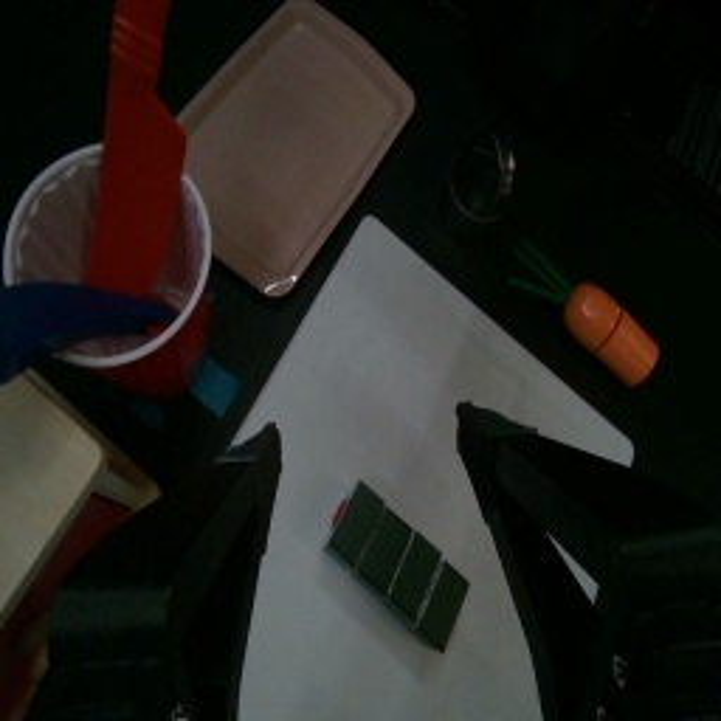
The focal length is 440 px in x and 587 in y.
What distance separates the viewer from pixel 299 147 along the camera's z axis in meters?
0.397

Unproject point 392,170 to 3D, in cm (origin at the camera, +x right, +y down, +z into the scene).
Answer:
(2.9, -13.4, 40.8)

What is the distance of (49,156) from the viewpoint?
1.176 feet

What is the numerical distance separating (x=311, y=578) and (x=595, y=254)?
13.24 inches

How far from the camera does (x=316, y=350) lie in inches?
13.47

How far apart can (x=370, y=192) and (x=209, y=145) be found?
0.473ft

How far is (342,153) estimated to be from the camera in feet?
1.315

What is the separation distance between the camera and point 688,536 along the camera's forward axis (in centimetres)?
7.3

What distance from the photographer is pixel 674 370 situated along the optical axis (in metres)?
0.397

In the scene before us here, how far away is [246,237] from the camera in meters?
0.366

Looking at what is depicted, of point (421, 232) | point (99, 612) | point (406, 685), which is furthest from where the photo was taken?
point (421, 232)

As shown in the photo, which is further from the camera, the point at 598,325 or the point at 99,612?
the point at 598,325

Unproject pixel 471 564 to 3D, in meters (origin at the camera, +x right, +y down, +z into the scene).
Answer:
(0.078, 0.108, 0.315)

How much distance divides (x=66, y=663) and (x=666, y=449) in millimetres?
428

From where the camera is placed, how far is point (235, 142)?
1.278 ft

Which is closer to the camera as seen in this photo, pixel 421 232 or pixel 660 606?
pixel 660 606

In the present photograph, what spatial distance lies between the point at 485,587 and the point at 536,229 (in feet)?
0.818
